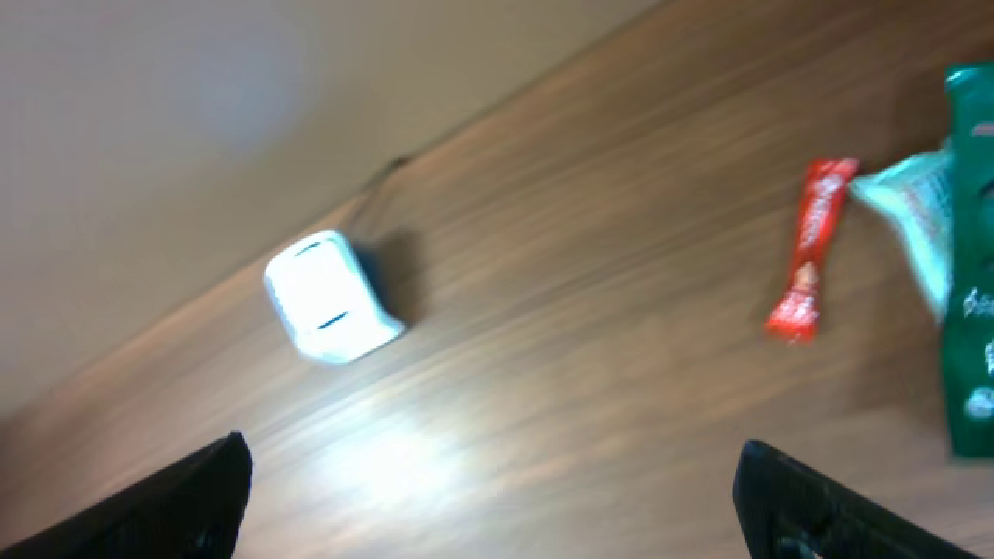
By how much should the gripper move forward to bring its tips level with the red stick packet?
=> 30.9 cm more.
In which lateral direction, left or right, does the pouch sit relative to the gripper?
=> The answer is right.
What's the sideways correction so the jaws line up with the red stick packet?
=> Roughly 25.5 cm right for the red stick packet.
How far must you still advance to be level with the pouch?
=> The pouch is 25.0 cm ahead.
